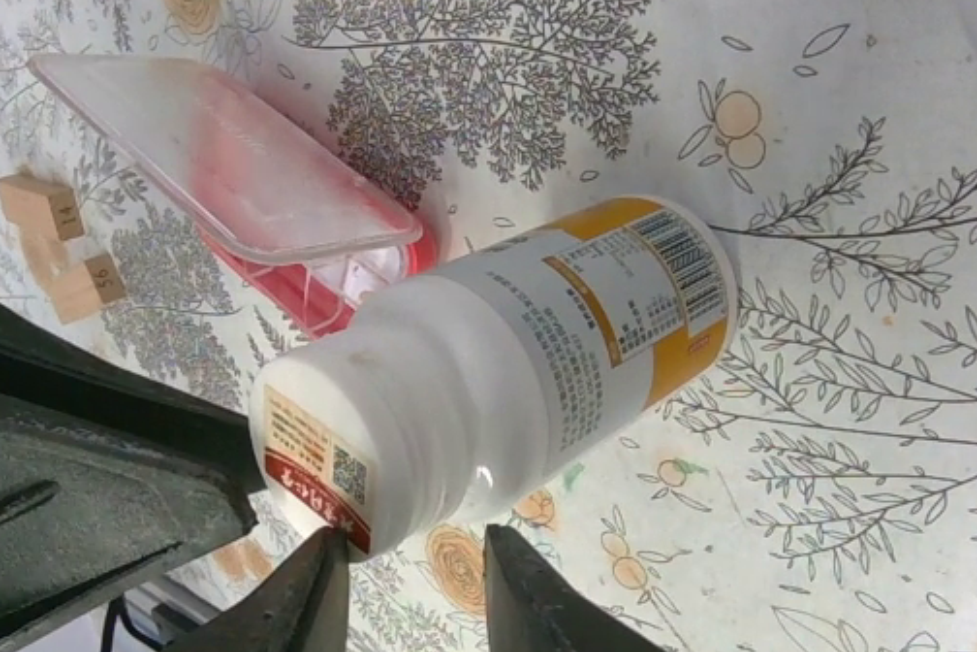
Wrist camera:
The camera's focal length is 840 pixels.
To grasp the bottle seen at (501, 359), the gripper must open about 46 mm.
